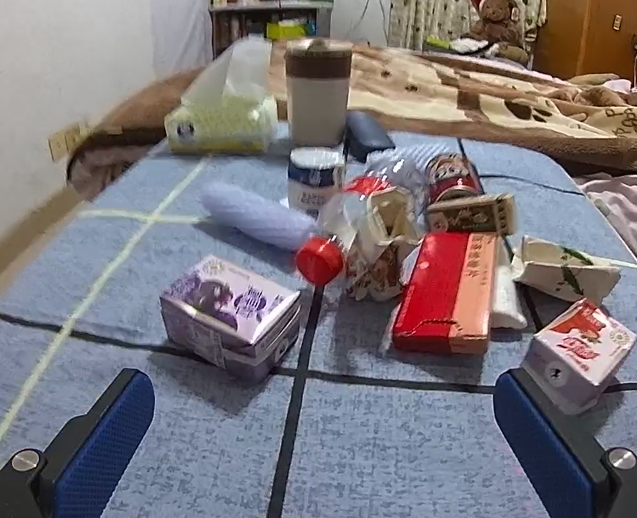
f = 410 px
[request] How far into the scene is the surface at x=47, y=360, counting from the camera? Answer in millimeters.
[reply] ~220 millimeters
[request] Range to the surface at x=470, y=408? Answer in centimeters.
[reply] ~20.8 centimeters
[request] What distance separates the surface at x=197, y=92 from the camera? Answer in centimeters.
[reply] ~47.7 centimeters
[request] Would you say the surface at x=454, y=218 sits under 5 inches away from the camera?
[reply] no
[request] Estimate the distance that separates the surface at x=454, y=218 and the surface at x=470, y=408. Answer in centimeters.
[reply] ~15.7 centimeters
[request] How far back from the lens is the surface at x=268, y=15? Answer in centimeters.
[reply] ~226.8 centimeters
